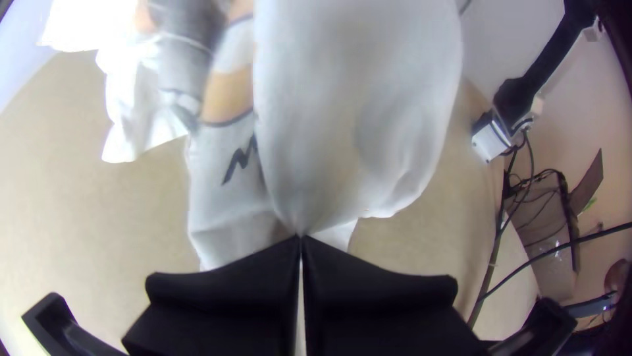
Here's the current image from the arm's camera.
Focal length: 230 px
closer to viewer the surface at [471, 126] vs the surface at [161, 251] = The surface at [161, 251]
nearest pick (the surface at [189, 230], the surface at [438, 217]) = The surface at [189, 230]
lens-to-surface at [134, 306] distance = 11.8 cm
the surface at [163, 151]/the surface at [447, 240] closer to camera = The surface at [163, 151]
